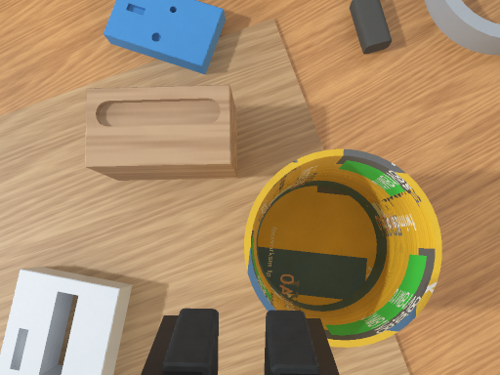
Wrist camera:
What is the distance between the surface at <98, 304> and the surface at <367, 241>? approx. 6 in
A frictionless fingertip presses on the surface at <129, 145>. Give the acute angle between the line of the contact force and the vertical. approx. 0°
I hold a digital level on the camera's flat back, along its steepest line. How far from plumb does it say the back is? approx. 83°
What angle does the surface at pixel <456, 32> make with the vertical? approx. 0°
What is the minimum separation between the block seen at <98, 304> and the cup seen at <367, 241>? approx. 3 in
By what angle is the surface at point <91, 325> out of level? approx. 0°
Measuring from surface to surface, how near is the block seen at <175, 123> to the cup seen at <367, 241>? approx. 1 in
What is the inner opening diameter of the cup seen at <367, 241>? approx. 3 in
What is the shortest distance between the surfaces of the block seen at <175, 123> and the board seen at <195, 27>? approx. 1 in
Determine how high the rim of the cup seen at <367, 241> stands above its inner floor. approx. 4 in
